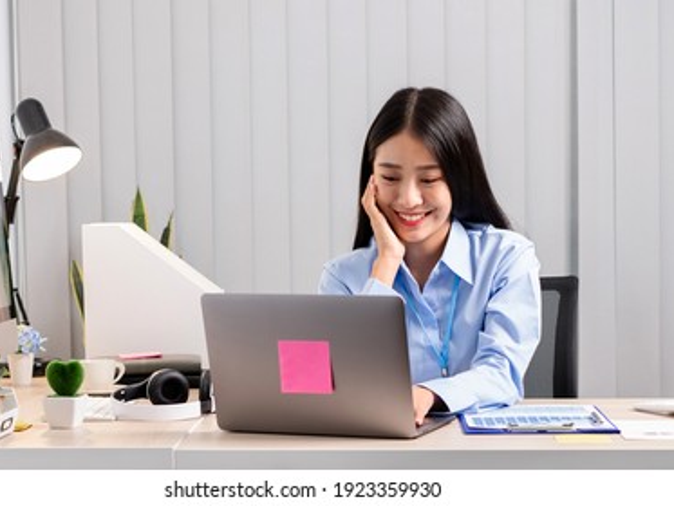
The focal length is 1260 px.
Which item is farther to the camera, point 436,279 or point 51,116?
point 51,116

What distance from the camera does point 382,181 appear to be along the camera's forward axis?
8.20 ft

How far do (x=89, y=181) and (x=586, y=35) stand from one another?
67.7 inches

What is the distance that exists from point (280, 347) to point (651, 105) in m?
2.59

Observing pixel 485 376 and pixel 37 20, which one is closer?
pixel 485 376

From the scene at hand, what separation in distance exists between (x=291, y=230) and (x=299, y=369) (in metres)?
2.33

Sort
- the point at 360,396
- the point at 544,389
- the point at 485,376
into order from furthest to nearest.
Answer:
the point at 544,389 → the point at 485,376 → the point at 360,396

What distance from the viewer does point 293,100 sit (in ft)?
13.8

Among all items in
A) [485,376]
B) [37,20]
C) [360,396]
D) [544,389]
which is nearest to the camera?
[360,396]

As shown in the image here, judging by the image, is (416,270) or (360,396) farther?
(416,270)

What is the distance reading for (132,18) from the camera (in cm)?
417

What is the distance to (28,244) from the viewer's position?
422cm

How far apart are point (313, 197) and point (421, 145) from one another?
181 cm

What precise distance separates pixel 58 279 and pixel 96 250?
132 centimetres

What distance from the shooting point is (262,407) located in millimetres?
1968

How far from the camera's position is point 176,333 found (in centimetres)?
294

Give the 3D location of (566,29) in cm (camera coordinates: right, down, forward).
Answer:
(76, -74, 419)

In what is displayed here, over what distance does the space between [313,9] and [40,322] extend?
1.40 meters

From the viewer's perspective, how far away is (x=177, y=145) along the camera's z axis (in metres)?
4.21

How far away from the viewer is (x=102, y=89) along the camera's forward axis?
13.7ft

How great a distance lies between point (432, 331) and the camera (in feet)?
8.38

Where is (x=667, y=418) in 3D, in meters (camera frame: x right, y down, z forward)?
(0.56, 0.28, 2.16)

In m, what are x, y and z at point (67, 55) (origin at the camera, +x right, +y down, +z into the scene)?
(-0.90, -0.66, 4.18)
